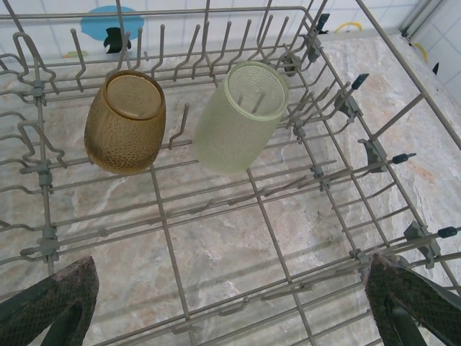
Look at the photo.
Operator: To swap the pale green cup at (x=241, y=115) and the amber cup at (x=126, y=122), which way should someone at the camera slide the amber cup at (x=126, y=122), right or left?
(A) right
(B) left
Robot: A
Operator: If a vertical line swept across the image from right to left, which would it hit last: the pale green cup at (x=241, y=115) or the amber cup at (x=126, y=122)?
(A) the pale green cup
(B) the amber cup
Robot: B
